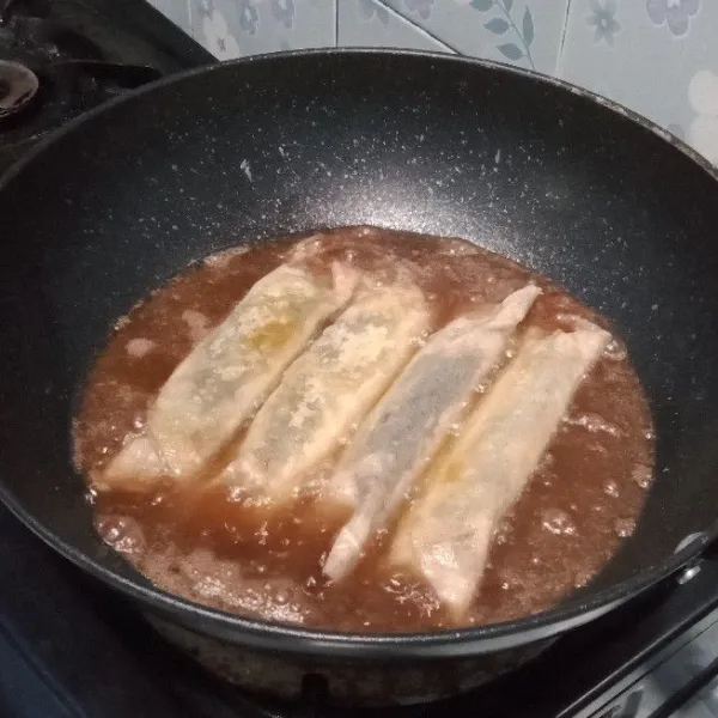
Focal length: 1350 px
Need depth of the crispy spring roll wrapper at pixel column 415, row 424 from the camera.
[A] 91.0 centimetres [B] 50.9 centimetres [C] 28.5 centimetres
B
